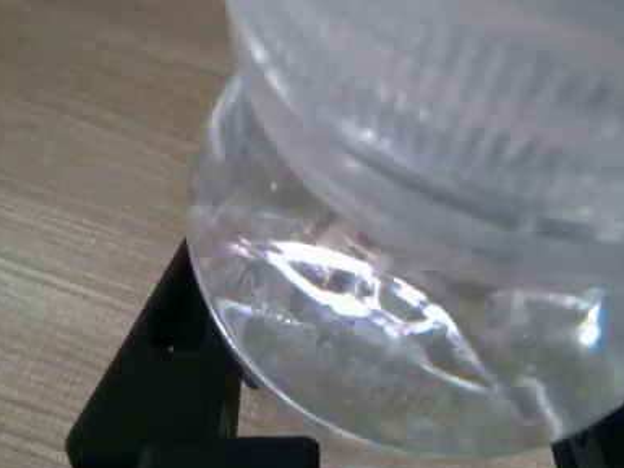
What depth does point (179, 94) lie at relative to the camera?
25.4 centimetres

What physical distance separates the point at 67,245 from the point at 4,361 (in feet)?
0.158

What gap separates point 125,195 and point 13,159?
5.1cm

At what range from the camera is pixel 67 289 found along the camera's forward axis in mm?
207

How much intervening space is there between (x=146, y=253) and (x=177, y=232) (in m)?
0.015

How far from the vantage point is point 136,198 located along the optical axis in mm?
227

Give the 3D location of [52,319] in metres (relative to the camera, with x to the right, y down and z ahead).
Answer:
(-0.097, 0.032, 0.201)

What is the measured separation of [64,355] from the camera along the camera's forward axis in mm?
196

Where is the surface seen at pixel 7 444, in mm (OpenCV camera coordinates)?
(-102, 70, 182)

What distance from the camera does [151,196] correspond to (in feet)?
0.750

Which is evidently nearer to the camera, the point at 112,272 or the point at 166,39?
the point at 112,272

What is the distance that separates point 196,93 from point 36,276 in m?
0.110

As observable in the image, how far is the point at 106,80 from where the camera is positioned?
253 millimetres

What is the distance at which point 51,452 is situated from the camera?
182 millimetres

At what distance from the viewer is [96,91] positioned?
0.818 feet

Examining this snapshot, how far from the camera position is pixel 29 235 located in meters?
0.214

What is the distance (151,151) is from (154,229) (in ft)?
0.129

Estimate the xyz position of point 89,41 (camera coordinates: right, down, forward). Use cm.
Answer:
(-11.1, -9.6, 26.2)

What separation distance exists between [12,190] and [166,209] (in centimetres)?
6.4
